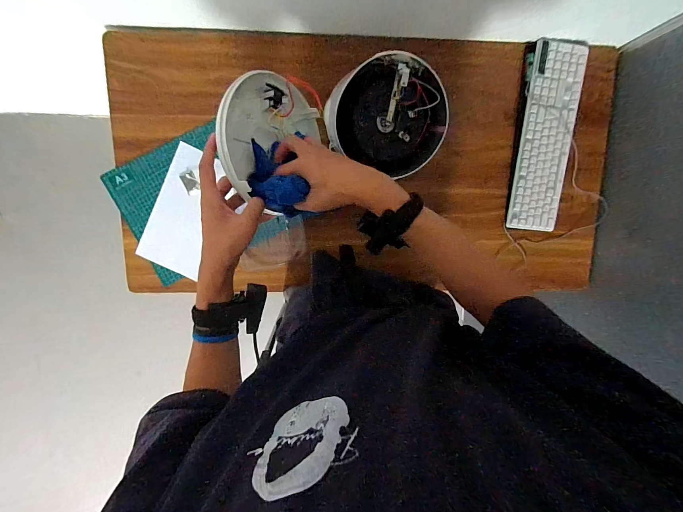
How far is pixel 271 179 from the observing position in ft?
1.39

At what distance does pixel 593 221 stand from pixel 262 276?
2.809 ft

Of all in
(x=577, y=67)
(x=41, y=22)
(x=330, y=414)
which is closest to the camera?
(x=330, y=414)

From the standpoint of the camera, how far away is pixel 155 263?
2.443 ft

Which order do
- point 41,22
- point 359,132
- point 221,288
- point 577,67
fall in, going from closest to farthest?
point 221,288 < point 359,132 < point 577,67 < point 41,22

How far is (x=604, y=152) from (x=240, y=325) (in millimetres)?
947

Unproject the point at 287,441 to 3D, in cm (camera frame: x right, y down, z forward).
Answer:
(-4.4, 15.0, 24.7)

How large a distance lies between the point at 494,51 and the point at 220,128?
0.70 meters

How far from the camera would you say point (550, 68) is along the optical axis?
0.72 meters

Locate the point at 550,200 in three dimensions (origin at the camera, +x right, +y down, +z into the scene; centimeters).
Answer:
(51.9, -13.8, 75.6)

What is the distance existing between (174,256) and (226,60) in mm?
498

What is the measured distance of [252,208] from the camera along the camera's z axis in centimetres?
40.7

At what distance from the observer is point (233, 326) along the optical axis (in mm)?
439

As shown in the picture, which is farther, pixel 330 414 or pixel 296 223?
pixel 296 223

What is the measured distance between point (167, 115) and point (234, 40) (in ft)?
0.81

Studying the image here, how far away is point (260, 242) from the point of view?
0.74 meters

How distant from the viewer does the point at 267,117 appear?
468mm

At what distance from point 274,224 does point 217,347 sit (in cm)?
37.5

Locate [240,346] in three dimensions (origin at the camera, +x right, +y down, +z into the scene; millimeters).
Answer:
(-150, 134, 451)

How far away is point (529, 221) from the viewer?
75.4 cm

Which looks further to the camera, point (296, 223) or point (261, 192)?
point (296, 223)

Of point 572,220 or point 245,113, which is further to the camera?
point 572,220

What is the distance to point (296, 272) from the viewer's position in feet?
2.51
